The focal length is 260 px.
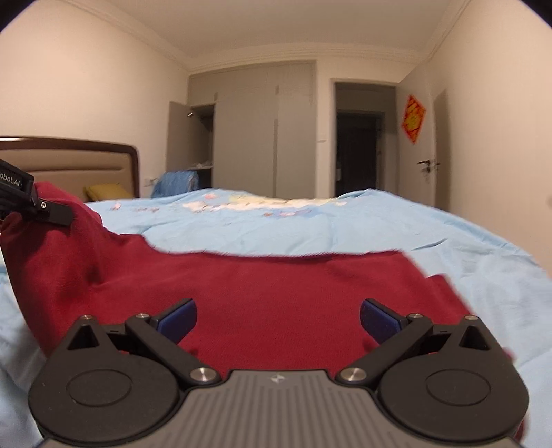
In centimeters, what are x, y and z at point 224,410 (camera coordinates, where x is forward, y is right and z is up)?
(4.7, -1.2, -3.8)

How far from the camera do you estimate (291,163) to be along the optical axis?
296.9 cm

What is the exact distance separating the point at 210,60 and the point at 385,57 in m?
2.389

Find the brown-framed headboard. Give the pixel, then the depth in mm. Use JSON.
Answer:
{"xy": [69, 162], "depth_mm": 1366}

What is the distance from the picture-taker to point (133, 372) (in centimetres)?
5.0

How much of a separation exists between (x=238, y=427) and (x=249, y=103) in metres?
3.407

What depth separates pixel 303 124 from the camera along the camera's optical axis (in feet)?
9.363

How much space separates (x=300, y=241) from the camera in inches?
19.64

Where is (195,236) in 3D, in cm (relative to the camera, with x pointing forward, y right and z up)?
(55.1, -18.8, 0.8)

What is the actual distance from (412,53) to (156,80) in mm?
3257

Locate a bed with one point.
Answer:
(431,234)

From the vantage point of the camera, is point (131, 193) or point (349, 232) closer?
point (349, 232)

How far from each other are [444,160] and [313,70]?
190.2 centimetres

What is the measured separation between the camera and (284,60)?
272.8 cm

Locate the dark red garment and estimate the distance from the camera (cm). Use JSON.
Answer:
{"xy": [293, 292], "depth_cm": 24.6}

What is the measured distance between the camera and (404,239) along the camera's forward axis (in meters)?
0.488

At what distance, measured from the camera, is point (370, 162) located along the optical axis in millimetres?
4252

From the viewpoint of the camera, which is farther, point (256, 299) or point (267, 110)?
point (267, 110)

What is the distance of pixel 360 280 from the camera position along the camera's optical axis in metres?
0.261

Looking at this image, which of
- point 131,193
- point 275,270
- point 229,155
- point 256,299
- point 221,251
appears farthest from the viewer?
point 229,155
